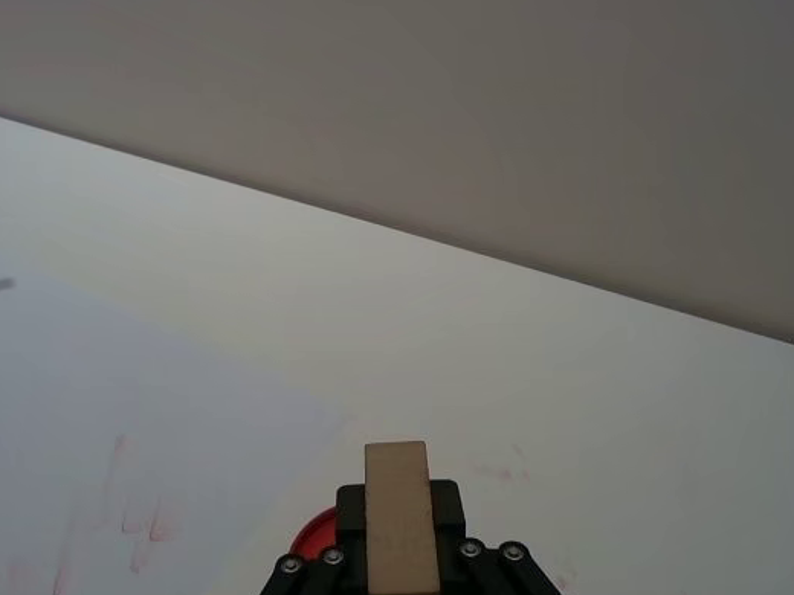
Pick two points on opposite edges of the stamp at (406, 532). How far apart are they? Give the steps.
True span ≈ 1.7 cm
Edge pixels: (367, 534), (434, 531)
Span in pixels = √((434 − 367)² + (534 − 531)²) = 67 px
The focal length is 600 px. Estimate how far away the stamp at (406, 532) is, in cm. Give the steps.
Distance from the camera = focal length × true span ÷ span in pixels = 600 × 1.7 ÷ 67 = 15.2 cm
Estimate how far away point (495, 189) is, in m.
0.397
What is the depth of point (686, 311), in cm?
39.6
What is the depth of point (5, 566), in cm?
21.8
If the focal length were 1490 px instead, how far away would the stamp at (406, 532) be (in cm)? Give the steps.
Distance from the camera = focal length × true span ÷ span in pixels = 1490 × 1.7 ÷ 67 = 37.8 cm
